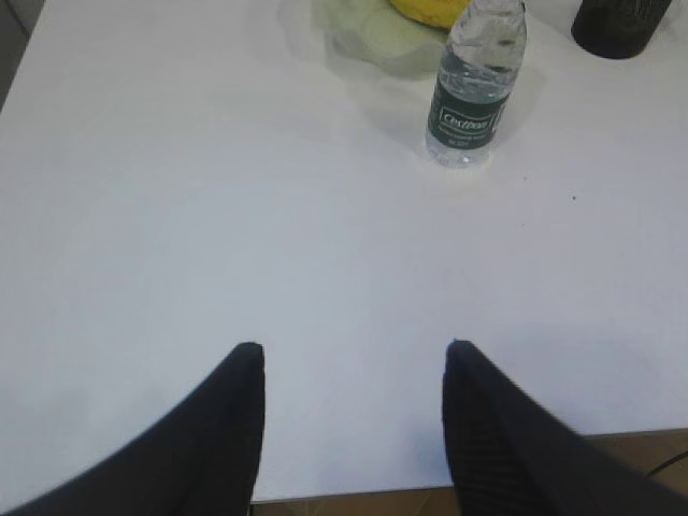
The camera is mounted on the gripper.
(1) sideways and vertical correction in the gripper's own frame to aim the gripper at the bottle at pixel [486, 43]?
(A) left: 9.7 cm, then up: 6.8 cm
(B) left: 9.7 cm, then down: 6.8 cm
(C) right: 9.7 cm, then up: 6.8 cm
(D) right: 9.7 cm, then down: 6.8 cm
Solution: C
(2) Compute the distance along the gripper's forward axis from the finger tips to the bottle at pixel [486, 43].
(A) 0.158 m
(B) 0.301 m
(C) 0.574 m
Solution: B
